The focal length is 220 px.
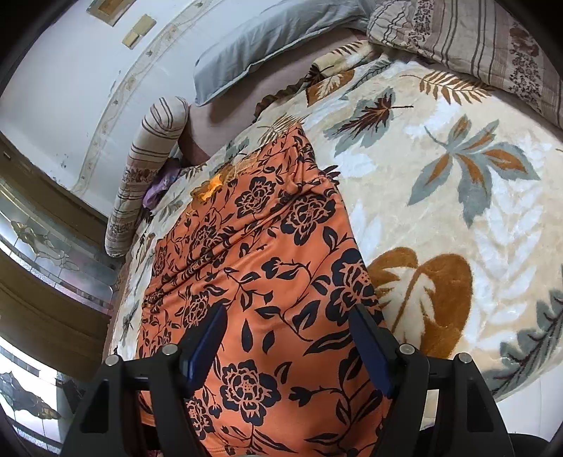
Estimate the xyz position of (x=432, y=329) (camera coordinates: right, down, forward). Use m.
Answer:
(0.104, 0.058, 0.119)

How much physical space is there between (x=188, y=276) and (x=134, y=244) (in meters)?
0.683

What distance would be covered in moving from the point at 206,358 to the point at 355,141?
0.990 feet

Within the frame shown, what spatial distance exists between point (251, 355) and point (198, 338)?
0.421 ft

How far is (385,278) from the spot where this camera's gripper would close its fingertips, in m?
0.086

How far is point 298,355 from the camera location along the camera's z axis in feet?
0.544

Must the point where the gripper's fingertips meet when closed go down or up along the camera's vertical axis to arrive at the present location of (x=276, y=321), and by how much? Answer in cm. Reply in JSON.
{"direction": "down", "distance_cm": 3.2}

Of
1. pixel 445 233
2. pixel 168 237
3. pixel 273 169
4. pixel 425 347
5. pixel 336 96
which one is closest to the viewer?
pixel 425 347

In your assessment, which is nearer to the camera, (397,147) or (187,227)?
(397,147)

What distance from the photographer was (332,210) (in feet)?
0.736

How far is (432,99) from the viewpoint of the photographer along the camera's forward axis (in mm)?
206

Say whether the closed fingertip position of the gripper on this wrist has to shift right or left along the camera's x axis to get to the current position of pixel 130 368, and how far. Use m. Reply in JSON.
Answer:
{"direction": "left", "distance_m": 0.064}

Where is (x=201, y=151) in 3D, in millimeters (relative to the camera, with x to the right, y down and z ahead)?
(-283, -328, 643)

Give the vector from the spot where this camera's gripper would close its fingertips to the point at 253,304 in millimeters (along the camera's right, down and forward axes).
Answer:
(-34, 22, 88)

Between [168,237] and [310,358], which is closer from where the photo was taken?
[310,358]

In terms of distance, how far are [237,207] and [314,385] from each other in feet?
0.901

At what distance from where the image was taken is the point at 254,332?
20.2cm

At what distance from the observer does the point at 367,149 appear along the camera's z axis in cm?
24.4

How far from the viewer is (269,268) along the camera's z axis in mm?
237

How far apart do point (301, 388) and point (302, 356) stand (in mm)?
28

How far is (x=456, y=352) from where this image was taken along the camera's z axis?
10.1 centimetres

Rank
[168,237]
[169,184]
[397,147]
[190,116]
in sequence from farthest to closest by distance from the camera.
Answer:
1. [169,184]
2. [190,116]
3. [168,237]
4. [397,147]

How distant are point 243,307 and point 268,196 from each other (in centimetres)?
16.5

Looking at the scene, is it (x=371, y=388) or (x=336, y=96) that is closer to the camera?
(x=371, y=388)

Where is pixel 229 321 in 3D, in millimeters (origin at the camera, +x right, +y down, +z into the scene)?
(-62, 83, 228)

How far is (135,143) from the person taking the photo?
0.478m

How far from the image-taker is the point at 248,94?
510 mm
